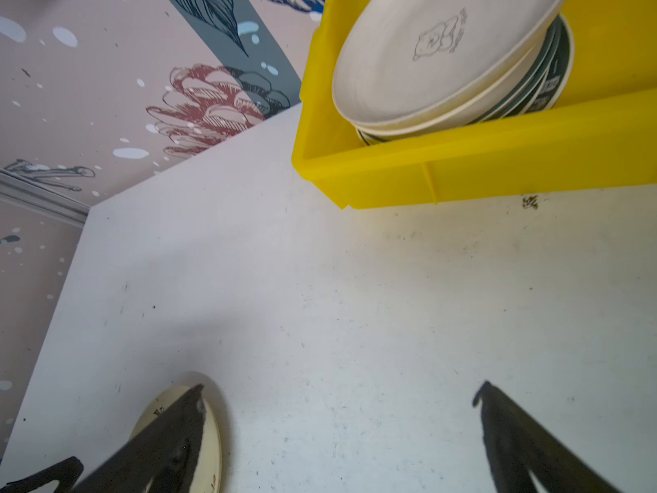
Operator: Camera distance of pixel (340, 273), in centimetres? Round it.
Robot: Approx. 29 centimetres.
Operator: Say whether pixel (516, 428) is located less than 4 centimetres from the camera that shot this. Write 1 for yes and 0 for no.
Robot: 0
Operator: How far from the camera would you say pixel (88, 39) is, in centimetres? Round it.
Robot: Approx. 37 centimetres.
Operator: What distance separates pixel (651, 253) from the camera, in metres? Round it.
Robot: Approx. 0.18 metres.
